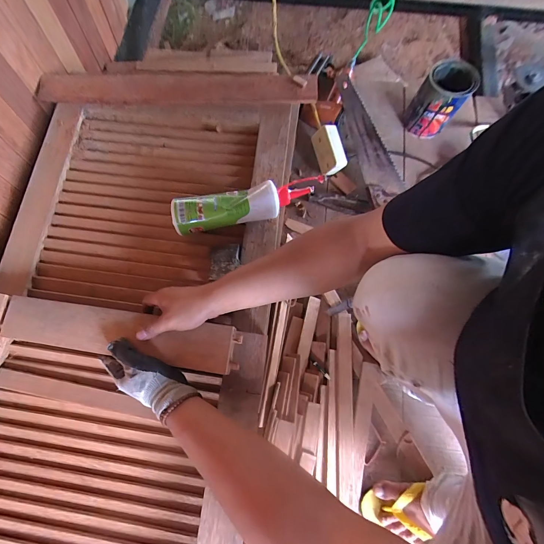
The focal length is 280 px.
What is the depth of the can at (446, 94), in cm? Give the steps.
Opposite edges: (466, 62), (413, 135)
Physical span ≈ 22.5 cm
Span in pixels = √((466 − 413)² + (135 − 62)²) = 90 px
Depth = focal length × physical span / span in pixels = 280 × 22.5 / 90 = 70.0 cm
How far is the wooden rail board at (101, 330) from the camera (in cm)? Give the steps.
Opposite edges: (4, 316), (232, 351)
Physical span ≈ 35.7 cm
Span in pixels = √((232 − 4)² + (351 − 316)²) = 231 px
Depth = focal length × physical span / span in pixels = 280 × 35.7 / 231 = 43.3 cm
